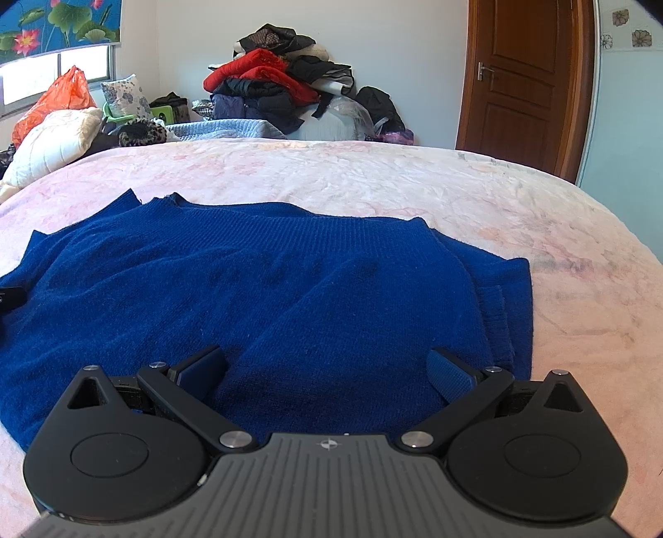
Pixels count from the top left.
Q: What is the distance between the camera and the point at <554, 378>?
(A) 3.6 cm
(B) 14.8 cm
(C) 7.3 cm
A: C
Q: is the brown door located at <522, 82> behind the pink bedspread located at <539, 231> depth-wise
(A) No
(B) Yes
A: B
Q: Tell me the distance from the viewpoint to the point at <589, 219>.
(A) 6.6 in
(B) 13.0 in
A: B
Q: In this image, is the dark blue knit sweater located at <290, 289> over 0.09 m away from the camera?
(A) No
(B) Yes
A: B
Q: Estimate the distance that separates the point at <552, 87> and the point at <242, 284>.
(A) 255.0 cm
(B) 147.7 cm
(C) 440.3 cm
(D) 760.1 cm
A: A
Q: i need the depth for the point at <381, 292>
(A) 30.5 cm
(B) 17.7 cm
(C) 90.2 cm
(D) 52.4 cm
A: B
